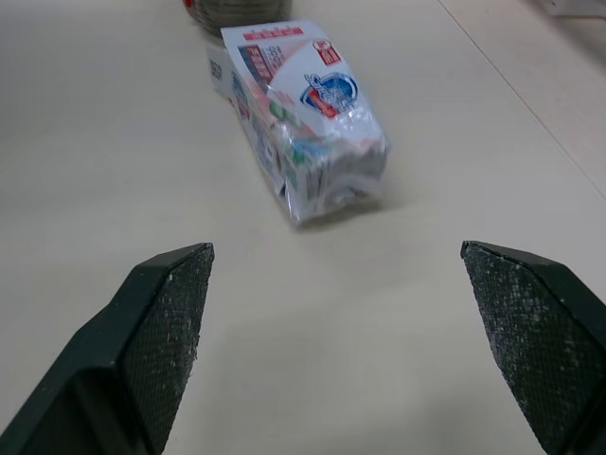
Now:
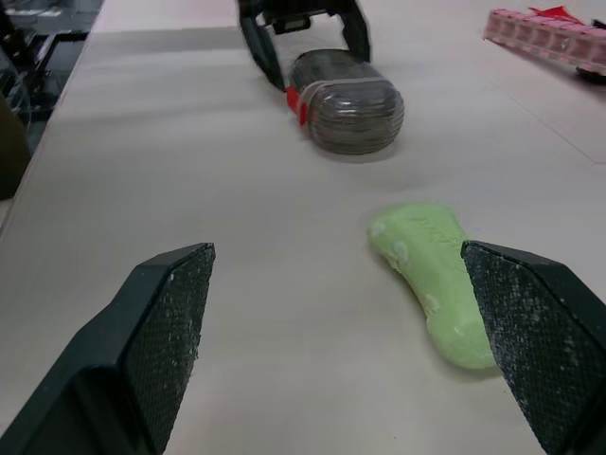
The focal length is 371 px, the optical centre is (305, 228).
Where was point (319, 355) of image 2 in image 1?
[157, 222]
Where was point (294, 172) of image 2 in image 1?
[171, 57]
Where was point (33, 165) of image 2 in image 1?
out of view
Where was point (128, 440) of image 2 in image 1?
on the gripper
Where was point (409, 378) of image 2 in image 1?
[237, 241]
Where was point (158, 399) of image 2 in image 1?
on the gripper
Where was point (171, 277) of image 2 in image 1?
on the gripper
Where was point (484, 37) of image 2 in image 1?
out of view
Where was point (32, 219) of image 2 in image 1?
out of view
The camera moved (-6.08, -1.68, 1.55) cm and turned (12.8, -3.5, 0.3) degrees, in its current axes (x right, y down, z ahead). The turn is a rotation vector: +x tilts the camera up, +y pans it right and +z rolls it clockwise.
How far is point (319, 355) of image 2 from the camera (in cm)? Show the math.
Same point in image 1: (157, 222)
Lens distortion: small
With the camera's turn undone = (157, 222) rotated by (-12.8, 3.5, -0.3) degrees = (180, 306)
Shift in x = 180 - 319 = -139 px
Pixels from centre = 180 - 305 = -125 px
Depth = (focal length * move right - pixels from centre * move ahead) / shift = (371 * (-6.08) - (-125) * 1.55) / (-139) = (-2255.68 - (-193.75)) / (-139) = -2061.93 / (-139) = 14.8 cm
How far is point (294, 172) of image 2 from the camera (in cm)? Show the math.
Same point in image 1: (171, 57)
Lens distortion: small
With the camera's turn undone = (171, 57) rotated by (-12.8, 3.5, -0.3) degrees = (204, 152)
Shift in x = 204 - 294 = -90 px
Pixels from centre = 204 - 305 = -101 px
Depth = (focal length * move right - pixels from centre * move ahead) / shift = (371 * (-6.08) - (-101) * 1.55) / (-90) = (-2255.68 - (-156.55)) / (-90) = -2099.13 / (-90) = 23.3 cm
